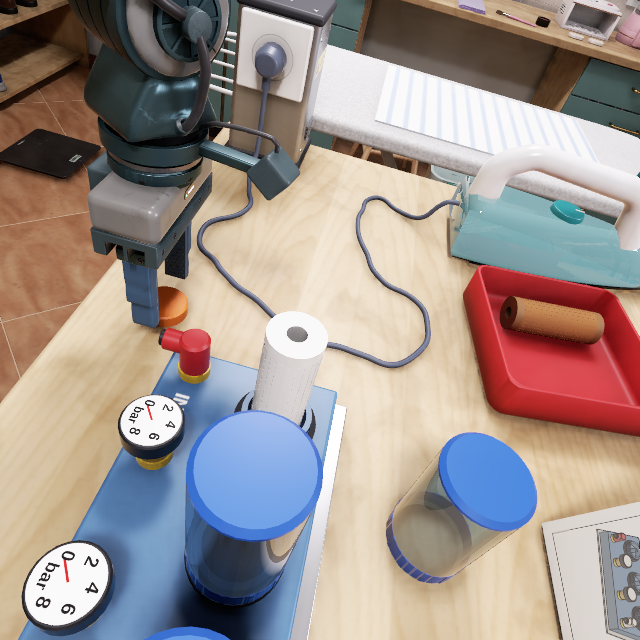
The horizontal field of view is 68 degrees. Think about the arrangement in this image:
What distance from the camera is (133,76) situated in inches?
10.63

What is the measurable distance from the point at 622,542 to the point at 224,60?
229.5 centimetres

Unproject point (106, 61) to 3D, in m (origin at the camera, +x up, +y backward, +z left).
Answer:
(0.154, -0.281, 0.127)

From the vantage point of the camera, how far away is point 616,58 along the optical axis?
1.795 meters

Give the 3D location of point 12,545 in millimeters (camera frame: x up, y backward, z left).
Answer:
(-139, -290, 189)

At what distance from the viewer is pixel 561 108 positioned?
199.1cm

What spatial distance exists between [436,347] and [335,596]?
258 millimetres

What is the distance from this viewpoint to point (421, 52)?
7.696ft

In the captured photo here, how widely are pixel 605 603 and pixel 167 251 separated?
377 millimetres

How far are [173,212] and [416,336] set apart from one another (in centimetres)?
27.5

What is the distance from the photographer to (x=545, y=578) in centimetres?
34.5

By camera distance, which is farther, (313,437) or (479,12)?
(479,12)

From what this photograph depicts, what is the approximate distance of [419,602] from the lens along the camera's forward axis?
31.6 centimetres

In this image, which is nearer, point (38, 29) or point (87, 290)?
point (87, 290)

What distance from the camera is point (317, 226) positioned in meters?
0.587

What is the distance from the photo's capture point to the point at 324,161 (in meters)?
0.705

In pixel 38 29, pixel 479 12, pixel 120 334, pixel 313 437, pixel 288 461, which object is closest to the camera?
pixel 288 461

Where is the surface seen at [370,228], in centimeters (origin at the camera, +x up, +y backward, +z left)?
(11.8, -60.9, -6.5)

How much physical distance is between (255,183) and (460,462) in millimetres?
215

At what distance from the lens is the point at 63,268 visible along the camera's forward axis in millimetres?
1607

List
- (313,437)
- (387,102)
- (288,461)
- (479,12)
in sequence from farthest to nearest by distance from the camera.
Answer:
(479,12), (387,102), (313,437), (288,461)

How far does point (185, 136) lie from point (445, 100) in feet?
2.529

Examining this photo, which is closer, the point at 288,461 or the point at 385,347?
the point at 288,461
